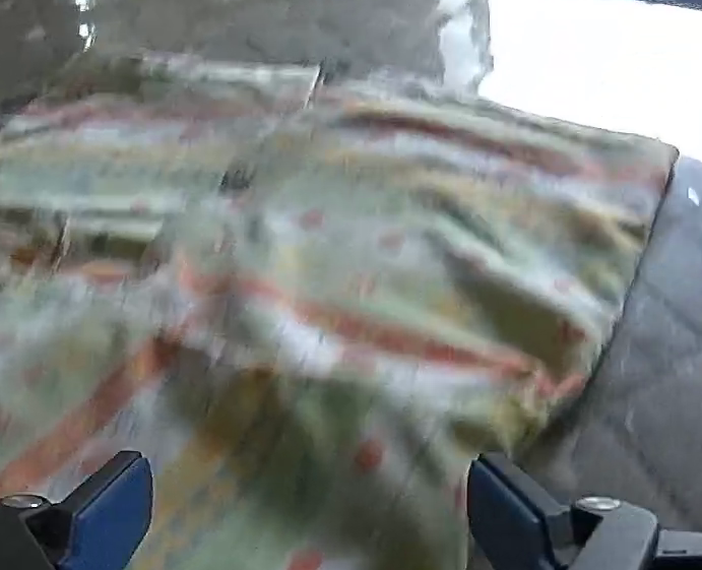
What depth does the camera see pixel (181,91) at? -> 38.9 centimetres from the camera.
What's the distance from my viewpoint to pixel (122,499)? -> Roughly 11.0 centimetres from the viewpoint.
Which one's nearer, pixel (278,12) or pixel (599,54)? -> Pixel (599,54) is closer to the camera.
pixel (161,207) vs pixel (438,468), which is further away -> Pixel (161,207) is further away.
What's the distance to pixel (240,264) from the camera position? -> About 27.1 centimetres from the camera.
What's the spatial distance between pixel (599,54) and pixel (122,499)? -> It's about 38.5 centimetres.
